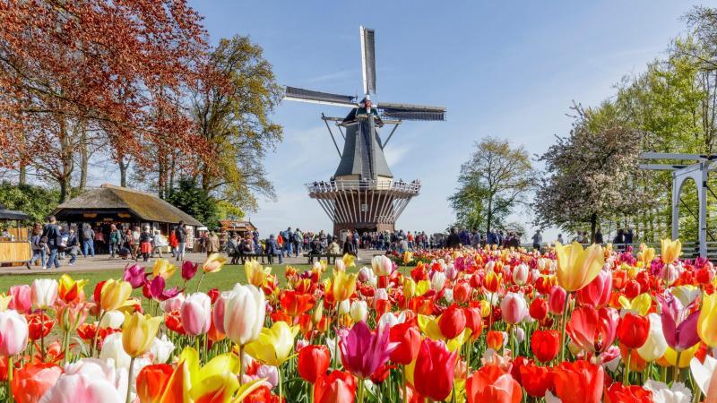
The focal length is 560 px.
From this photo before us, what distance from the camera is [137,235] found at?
23.9 m

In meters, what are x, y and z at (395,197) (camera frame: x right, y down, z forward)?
(2.82, -0.31, 42.12)

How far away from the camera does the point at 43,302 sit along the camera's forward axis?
2262 millimetres

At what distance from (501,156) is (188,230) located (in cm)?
2519

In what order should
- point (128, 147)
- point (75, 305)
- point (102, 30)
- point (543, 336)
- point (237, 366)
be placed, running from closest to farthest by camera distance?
1. point (237, 366)
2. point (543, 336)
3. point (75, 305)
4. point (102, 30)
5. point (128, 147)

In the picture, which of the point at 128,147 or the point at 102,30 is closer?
the point at 102,30

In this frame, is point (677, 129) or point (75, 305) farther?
point (677, 129)

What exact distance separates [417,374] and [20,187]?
3743cm

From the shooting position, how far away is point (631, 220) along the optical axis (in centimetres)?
2984

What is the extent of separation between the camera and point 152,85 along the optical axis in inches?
414

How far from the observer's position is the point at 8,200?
31.2m

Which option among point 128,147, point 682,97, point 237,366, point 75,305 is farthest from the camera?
point 682,97

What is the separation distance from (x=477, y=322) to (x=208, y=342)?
3.93 feet

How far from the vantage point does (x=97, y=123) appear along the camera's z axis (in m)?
11.9

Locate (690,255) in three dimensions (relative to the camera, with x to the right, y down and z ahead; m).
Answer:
(10.00, 1.63, 16.73)

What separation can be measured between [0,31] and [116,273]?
7312 mm

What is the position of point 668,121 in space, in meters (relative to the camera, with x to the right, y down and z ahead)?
(15.05, -3.90, 27.00)

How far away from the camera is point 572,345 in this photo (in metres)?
1.76

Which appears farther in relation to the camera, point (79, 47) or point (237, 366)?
point (79, 47)

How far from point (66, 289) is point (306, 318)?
1022 millimetres

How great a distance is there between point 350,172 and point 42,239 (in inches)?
1063

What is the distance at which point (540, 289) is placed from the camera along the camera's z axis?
286cm

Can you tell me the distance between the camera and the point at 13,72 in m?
11.5
